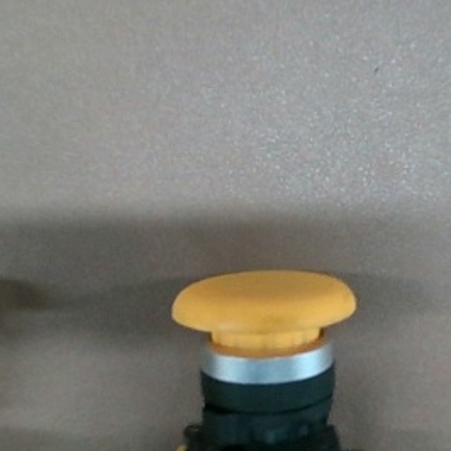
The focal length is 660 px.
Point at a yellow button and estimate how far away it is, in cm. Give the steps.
Position in the image: (255, 311)
Edges: (172, 311), (353, 311)
Size in pixels = 353 - 172 = 181 px
Actual size ≈ 4.0 cm
Depth = focal length × actual size / size in pixels = 660 × 4.0 / 181 = 14.6 cm
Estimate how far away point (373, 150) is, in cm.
15.7
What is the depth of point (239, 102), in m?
0.154
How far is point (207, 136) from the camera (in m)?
0.154
